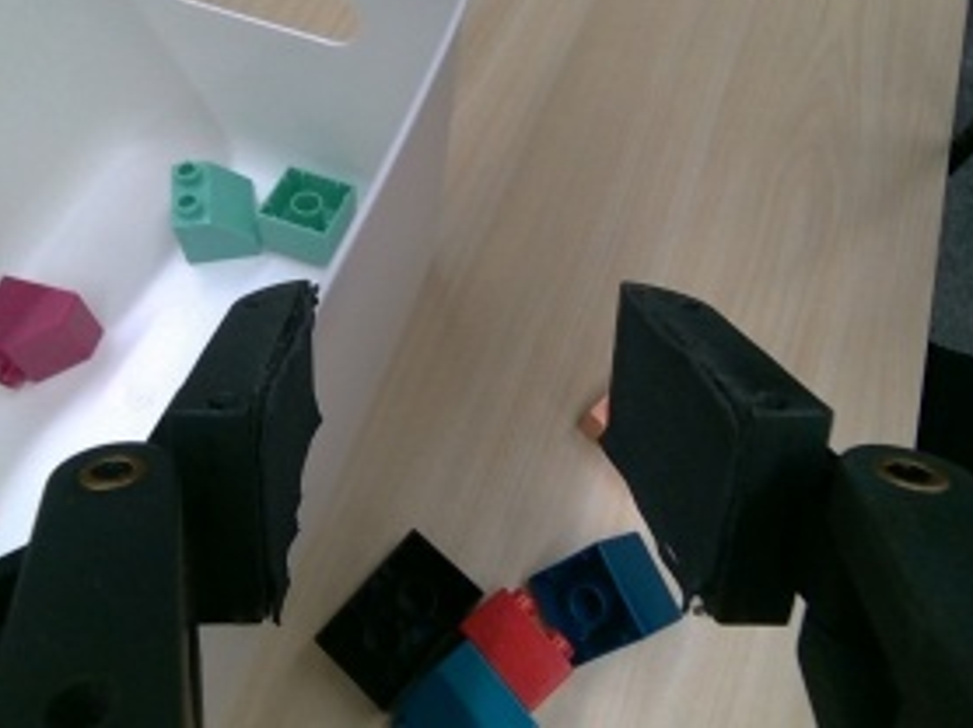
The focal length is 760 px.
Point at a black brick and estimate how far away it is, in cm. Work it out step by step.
Location: (414, 600)
Edge pixels: (348, 673), (452, 569)
Apparent size = √((452 - 348)² + (673 - 569)²) = 147 px
Actual size ≈ 4.6 cm
Distance = focal length · actual size / apparent size = 760 · 4.6 / 147 = 23.8 cm
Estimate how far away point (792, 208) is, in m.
0.348
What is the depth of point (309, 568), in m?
0.273
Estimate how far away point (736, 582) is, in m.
0.070
